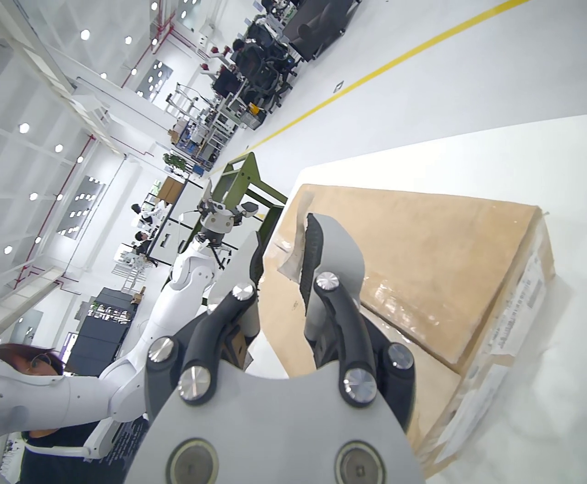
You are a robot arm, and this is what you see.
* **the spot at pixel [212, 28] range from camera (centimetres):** 510.7
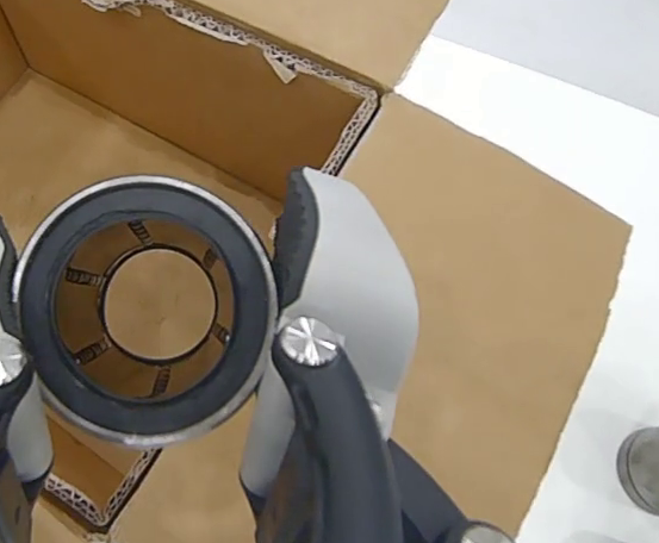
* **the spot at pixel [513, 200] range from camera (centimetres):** 27.3
